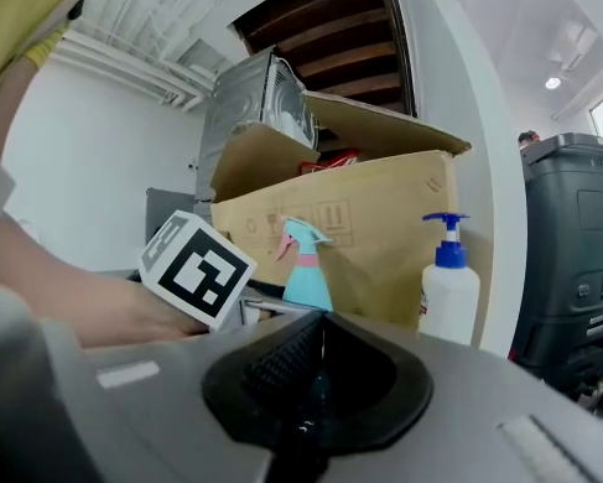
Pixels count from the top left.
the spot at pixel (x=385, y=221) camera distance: 23.1cm
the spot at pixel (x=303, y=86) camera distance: 93.6cm
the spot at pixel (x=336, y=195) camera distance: 26.0cm
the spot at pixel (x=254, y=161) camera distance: 50.1cm
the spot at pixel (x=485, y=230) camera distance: 34.7cm
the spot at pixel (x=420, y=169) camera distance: 19.3cm
